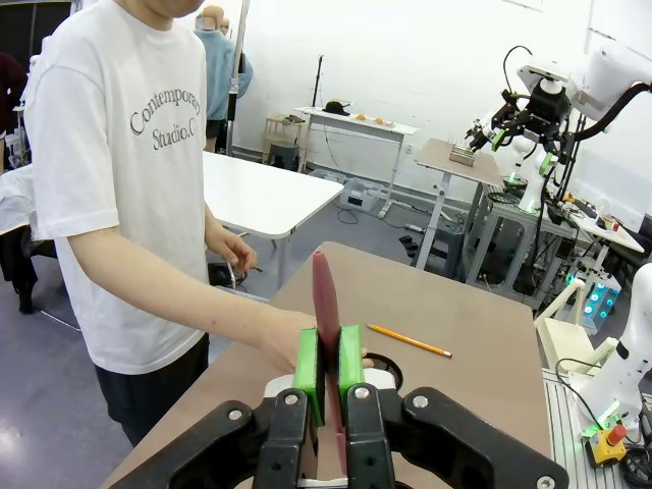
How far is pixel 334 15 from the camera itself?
355.2 centimetres

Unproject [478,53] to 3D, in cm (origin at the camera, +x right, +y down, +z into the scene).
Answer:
(158.2, -208.5, 328.6)

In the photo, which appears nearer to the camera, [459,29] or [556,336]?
[556,336]

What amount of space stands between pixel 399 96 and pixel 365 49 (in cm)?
65.4

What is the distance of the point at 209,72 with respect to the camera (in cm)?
235.0

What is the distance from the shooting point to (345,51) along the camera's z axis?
370.6 centimetres

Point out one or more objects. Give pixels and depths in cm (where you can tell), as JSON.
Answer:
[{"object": "dark red pen", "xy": [324, 293]}, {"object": "yellow pencil", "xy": [410, 341], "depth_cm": 70.7}]

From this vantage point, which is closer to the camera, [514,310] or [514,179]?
[514,310]

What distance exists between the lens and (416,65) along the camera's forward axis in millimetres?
3557

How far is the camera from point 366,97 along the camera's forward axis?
3.869 metres

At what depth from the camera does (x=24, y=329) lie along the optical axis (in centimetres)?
157.0

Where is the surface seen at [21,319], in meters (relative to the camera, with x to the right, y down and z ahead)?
(-1.809, 0.399, 1.625)

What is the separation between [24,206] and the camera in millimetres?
1432

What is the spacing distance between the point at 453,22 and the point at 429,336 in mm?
3765

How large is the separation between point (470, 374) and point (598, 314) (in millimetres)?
2498

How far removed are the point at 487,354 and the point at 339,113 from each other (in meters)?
3.087

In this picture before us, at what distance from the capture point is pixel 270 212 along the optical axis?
3.746ft

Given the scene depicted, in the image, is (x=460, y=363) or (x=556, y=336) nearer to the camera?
(x=460, y=363)
